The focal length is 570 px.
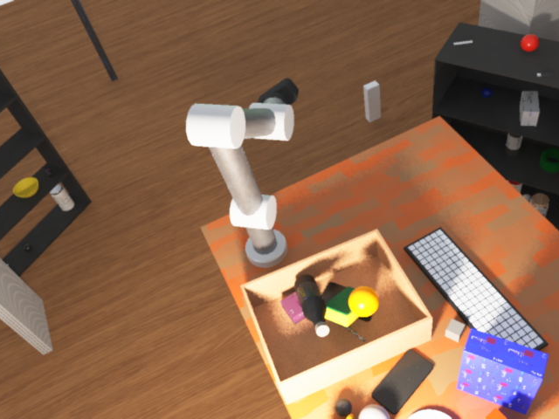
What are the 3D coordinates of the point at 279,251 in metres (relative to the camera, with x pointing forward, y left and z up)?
(1.649, -0.001, -0.123)

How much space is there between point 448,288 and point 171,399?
1387mm

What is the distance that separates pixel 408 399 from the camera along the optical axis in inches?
52.99

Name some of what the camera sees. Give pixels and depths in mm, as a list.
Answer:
- bottle (312,303): 1381 mm
- box (500,371): 1174 mm
- ball (342,407): 1329 mm
- block (455,330): 1400 mm

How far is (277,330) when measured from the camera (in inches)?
60.17

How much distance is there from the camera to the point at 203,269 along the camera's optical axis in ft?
9.071

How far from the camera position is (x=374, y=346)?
1.338 m

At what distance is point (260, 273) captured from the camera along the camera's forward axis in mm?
1655

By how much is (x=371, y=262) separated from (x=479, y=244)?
0.309m

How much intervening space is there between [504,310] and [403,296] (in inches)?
10.25

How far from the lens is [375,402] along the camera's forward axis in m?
1.362

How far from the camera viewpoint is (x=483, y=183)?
1.714 m

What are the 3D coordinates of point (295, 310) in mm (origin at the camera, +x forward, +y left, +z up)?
(1513, -43, -270)

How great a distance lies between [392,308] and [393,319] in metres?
0.031

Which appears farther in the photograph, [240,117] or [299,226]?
[299,226]

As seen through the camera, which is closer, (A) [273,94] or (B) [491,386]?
(B) [491,386]

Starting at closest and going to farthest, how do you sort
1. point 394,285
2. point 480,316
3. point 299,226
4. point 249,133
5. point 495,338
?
1. point 495,338
2. point 249,133
3. point 480,316
4. point 394,285
5. point 299,226

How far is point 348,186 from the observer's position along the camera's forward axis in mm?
1804
